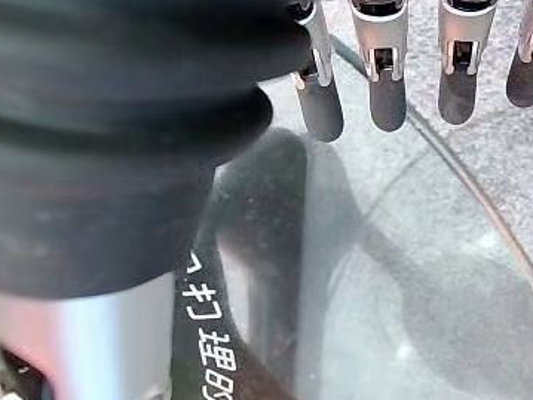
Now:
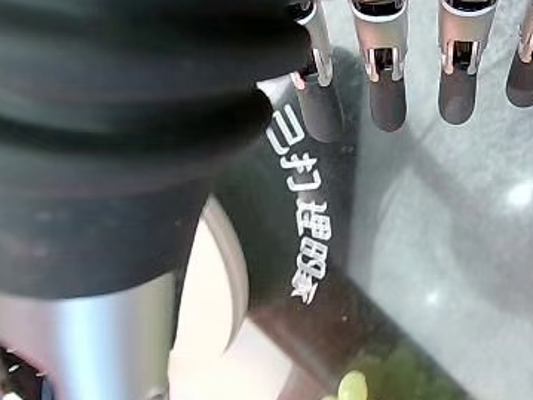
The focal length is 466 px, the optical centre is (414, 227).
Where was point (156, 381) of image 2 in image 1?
on the gripper
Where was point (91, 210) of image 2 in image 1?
on the gripper
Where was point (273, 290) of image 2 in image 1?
out of view
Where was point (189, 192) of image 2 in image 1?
on the gripper
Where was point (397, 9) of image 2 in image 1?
on the gripper
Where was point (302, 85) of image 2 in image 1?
on the gripper
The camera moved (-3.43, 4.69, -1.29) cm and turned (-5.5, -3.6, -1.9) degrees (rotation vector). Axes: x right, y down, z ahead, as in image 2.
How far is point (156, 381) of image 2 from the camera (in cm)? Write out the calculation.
Match in image 1: it moves with the camera, so can't triangulate
Depth ~ 6.6 cm
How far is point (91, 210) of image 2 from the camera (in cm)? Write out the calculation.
Match in image 1: it moves with the camera, so can't triangulate
Depth ~ 4.7 cm
